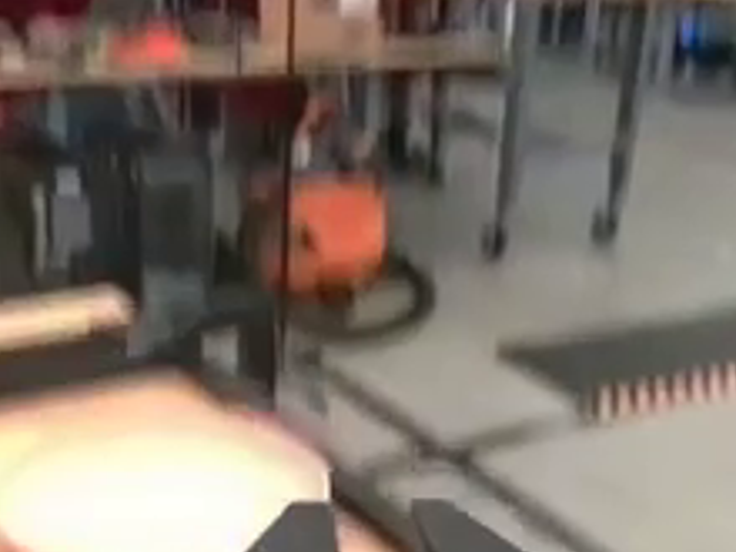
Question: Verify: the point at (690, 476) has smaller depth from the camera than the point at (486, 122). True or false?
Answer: true

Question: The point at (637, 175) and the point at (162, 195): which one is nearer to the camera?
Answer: point at (162, 195)

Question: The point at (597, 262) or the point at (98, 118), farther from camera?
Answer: point at (597, 262)

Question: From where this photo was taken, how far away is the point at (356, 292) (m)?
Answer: 3.43

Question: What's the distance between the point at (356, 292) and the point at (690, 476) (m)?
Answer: 1.30

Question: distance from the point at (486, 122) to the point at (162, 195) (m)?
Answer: 1.74

